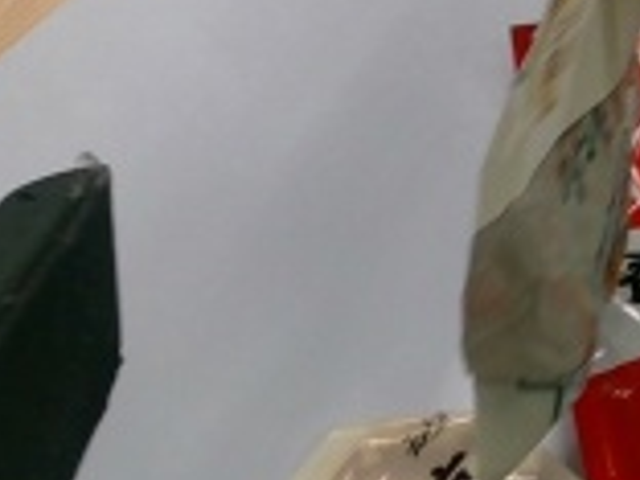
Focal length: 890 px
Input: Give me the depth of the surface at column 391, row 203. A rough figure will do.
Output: 14 inches
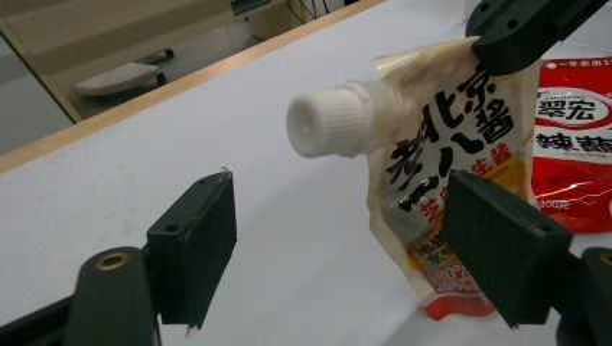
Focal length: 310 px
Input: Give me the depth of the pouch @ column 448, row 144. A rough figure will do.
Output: 5 inches
